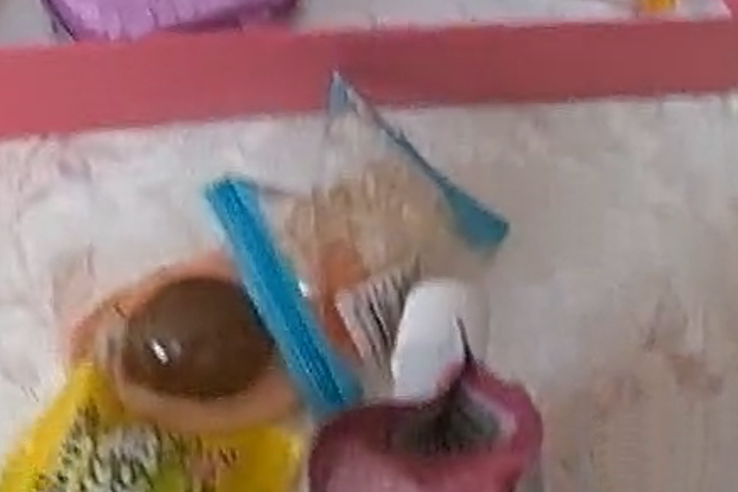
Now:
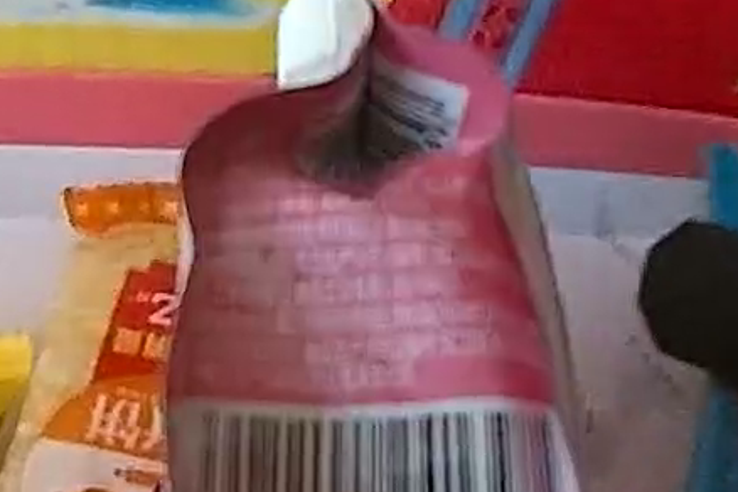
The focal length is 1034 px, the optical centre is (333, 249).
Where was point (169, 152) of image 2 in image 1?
out of view
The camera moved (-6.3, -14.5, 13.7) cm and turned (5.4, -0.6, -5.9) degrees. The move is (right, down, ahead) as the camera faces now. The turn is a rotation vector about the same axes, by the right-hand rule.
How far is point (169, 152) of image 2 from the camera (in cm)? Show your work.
In image 1: out of view, so can't triangulate
Depth ≈ 19.5 cm
